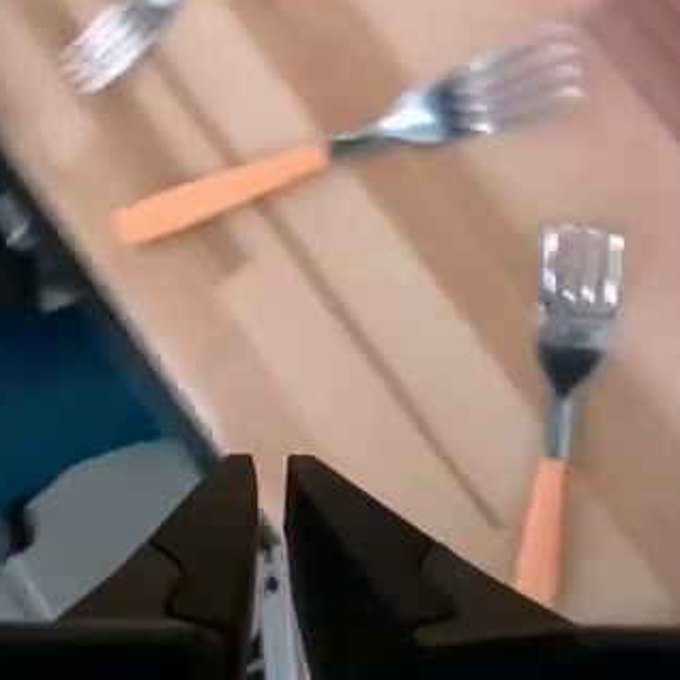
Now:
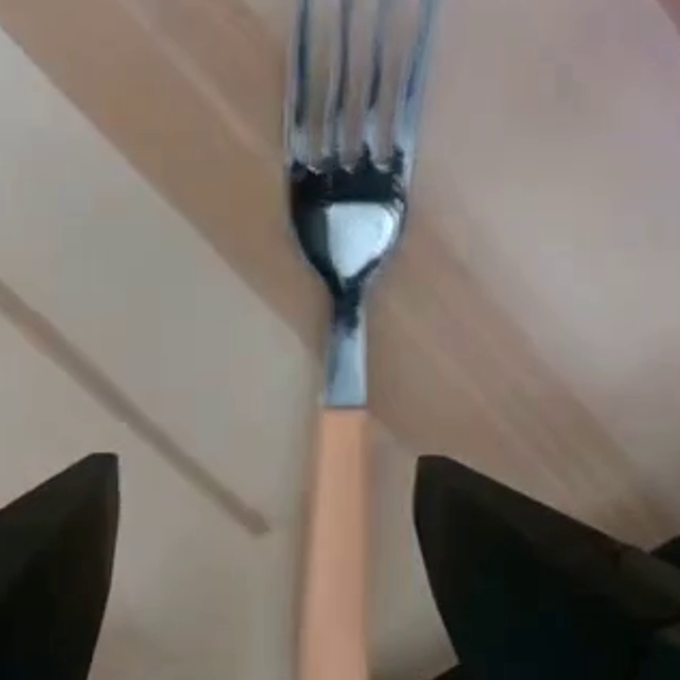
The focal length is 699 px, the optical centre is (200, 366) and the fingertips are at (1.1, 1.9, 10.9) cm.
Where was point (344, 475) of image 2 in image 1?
[551, 503]
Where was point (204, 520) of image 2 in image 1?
[466, 514]
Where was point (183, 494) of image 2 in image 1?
[456, 495]
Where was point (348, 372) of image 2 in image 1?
[559, 440]
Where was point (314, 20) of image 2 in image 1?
[560, 250]
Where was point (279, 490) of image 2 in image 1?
[510, 504]
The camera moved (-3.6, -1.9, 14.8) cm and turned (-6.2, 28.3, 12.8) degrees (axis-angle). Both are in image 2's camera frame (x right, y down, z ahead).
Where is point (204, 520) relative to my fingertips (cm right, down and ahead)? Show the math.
In image 1: (466, 514)
Lens distortion: small
Corrected for the turn = (466, 514) rotated by (6.2, -28.3, -12.8) degrees = (125, 408)
Parallax in y = 408 − 520 = -112 px
Pixels from centre = 408 − 366 = 42 px
Depth = (focal length × move down − pixels from centre × move ahead) / parallax = (699 × (-1.9) − 42 × 14.8) / (-112) = (-1328.1 − 621.6) / (-112) = -1949.7 / (-112) = 17.4 cm
Right of the camera = (x − centre x) × depth / focal length = (204 − 200) × 17.4 / 699 = 0.1 cm
Down from the camera = (y − centre y) × depth / focal length = (520 − 366) × 17.4 / 699 = 3.8 cm
From the fingertips = (right, down, depth) − fingertips = (0.1, 3.8, 17.4) − (1.1, 1.9, 10.9) = (-1.0, 1.9, 6.5) cm
Between the fingers? no
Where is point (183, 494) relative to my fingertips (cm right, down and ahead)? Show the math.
In image 1: (456, 495)
Lens distortion: small
Corrected for the turn = (456, 495) rotated by (6.2, -28.3, -12.8) degrees = (113, 394)
Parallax in y = 394 − 494 = -100 px
Pixels from centre = 394 − 366 = 28 px
Depth = (focal length × move down − pixels from centre × move ahead) / parallax = (699 × (-1.9) − 28 × 14.8) / (-100) = (-1328.1 − 414.4) / (-100) = -1742.5 / (-100) = 17.4 cm
Right of the camera = (x − centre x) × depth / focal length = (183 − 200) × 17.4 / 699 = -0.4 cm
Down from the camera = (y − centre y) × depth / focal length = (494 − 366) × 17.4 / 699 = 3.2 cm
From the fingertips = (right, down, depth) − fingertips = (-0.4, 3.2, 17.4) − (1.1, 1.9, 10.9) = (-1.5, 1.3, 6.5) cm
Between the fingers? no
